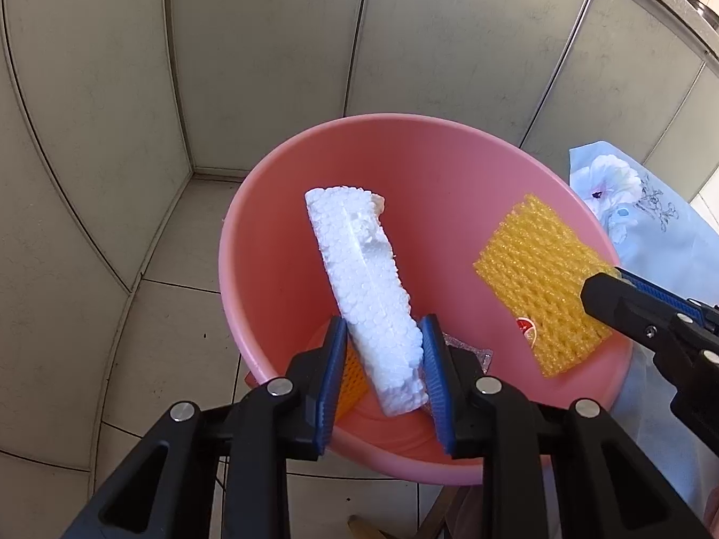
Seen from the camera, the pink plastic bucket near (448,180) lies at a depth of 10 in.
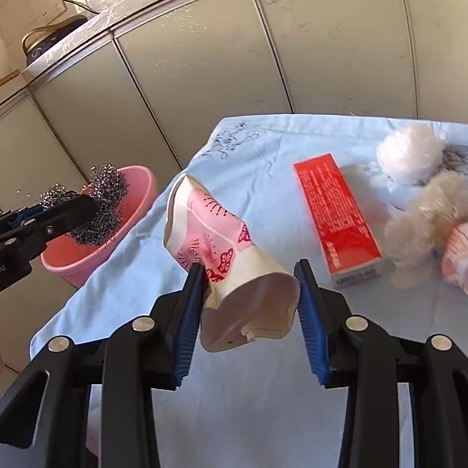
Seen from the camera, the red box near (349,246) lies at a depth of 8 in.
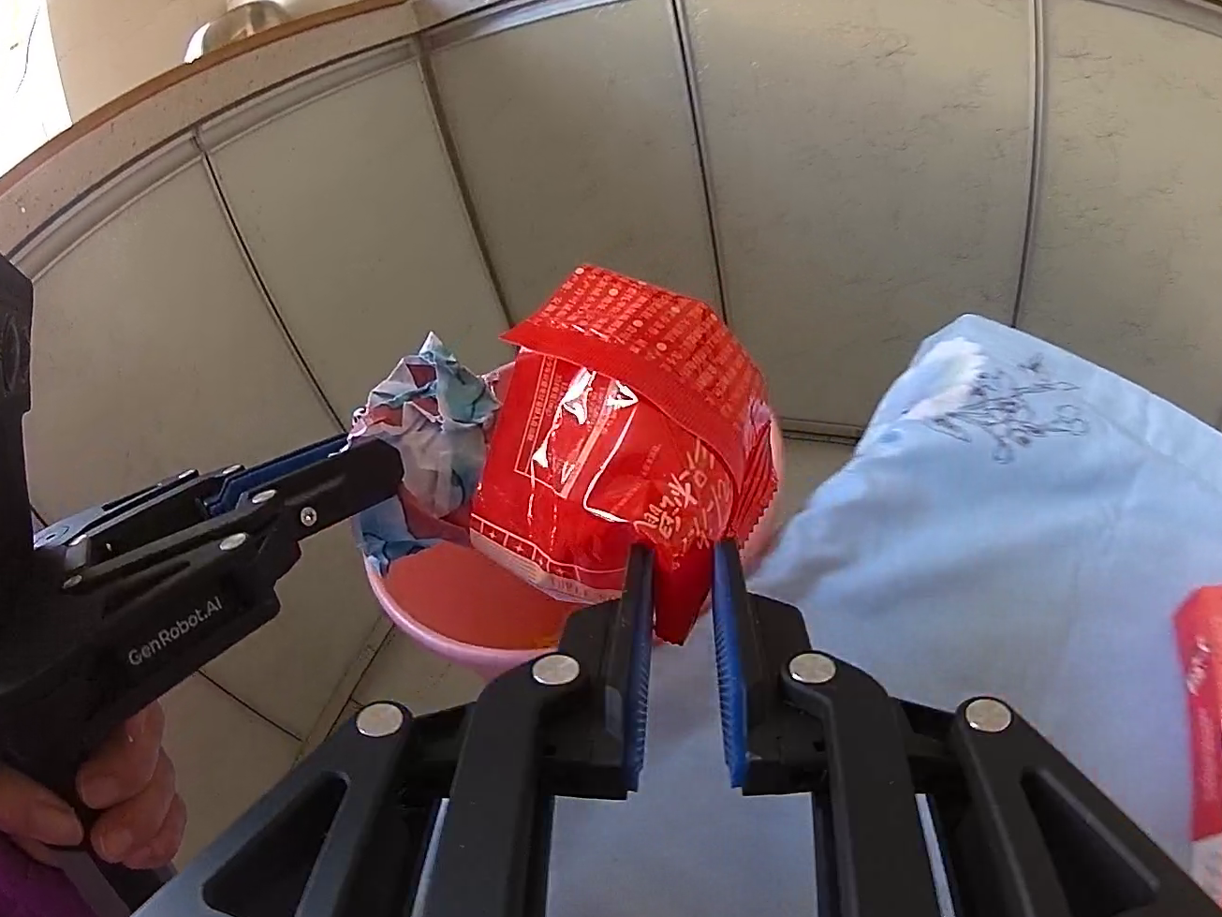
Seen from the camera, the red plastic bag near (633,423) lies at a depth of 5 in.
